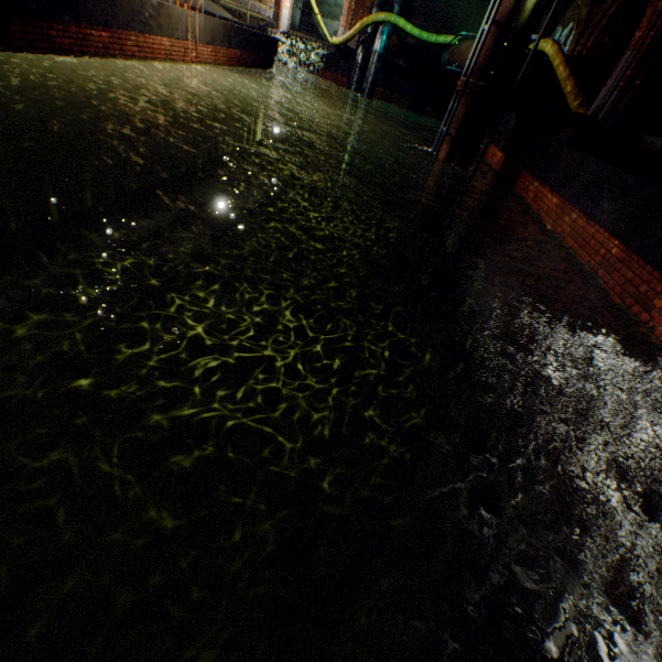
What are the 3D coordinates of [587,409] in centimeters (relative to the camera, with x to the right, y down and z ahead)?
(307, 94, 419)

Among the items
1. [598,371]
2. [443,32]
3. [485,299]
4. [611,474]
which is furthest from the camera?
[443,32]

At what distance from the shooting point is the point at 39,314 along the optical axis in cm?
660

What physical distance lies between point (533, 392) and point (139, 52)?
1153 cm

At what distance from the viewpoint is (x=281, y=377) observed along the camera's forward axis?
7.59 meters

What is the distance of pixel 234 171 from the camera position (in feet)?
49.6

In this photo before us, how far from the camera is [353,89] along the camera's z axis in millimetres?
20522

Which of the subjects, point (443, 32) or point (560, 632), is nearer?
point (560, 632)

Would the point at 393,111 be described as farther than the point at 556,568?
Yes

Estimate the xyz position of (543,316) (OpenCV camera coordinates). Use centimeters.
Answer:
(205, -13, 340)

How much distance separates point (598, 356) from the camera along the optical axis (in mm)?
4302

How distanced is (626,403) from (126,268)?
9.61 meters

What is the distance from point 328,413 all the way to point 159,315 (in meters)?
4.37

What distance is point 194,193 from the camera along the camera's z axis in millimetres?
12276

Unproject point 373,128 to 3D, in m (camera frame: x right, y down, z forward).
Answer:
(2.67, -12.61, 22.32)

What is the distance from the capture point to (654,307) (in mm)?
3777

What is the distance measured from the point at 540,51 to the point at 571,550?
15844mm

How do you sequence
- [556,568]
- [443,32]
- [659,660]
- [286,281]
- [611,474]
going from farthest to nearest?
1. [443,32]
2. [286,281]
3. [556,568]
4. [611,474]
5. [659,660]

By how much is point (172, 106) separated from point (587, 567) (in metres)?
13.8

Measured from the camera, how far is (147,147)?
1019 cm

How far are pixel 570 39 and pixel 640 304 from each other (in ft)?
53.8

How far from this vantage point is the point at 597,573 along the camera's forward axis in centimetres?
338

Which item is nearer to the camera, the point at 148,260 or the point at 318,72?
the point at 148,260
